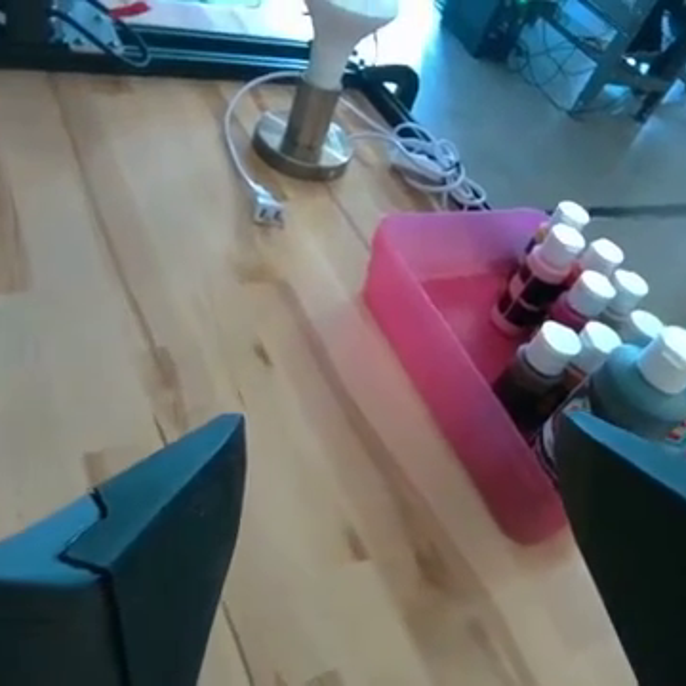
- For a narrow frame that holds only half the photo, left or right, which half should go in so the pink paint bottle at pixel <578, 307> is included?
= right
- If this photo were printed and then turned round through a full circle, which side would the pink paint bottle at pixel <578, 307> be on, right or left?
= right
